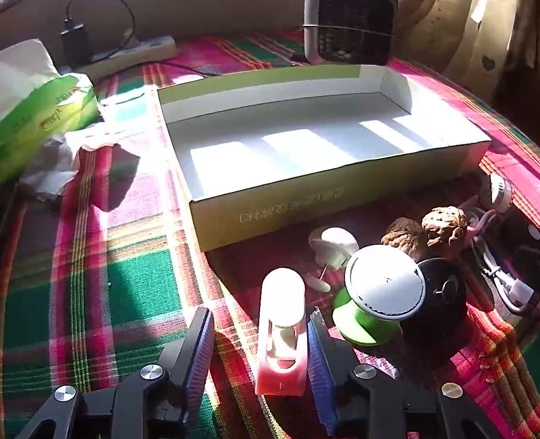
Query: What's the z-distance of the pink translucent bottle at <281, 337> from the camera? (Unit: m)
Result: It's roughly 0.100 m from the lens.
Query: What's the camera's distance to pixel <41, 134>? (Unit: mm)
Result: Maybe 193 mm.
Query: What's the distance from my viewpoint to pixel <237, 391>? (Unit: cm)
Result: The depth is 10.4 cm.
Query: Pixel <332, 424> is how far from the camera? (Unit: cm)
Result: Pixel <332, 424> sits about 6.2 cm away.
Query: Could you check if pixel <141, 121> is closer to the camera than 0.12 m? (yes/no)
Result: No.
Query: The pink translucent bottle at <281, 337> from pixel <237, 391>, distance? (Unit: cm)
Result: Estimated: 3.2 cm.
